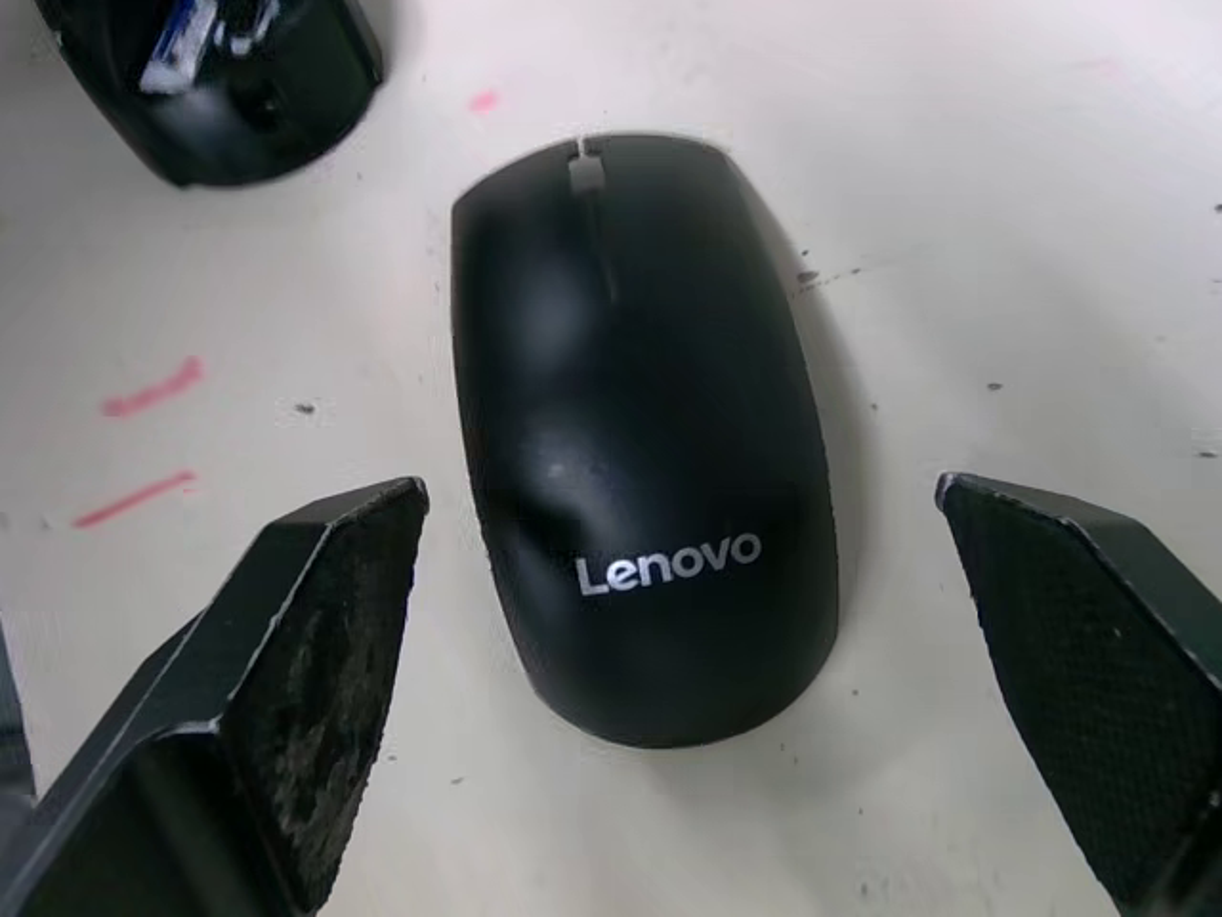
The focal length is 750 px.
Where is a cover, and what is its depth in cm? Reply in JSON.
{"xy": [642, 430], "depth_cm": 11.7}
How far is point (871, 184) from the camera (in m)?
0.160
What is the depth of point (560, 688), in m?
0.116
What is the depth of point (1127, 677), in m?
0.065
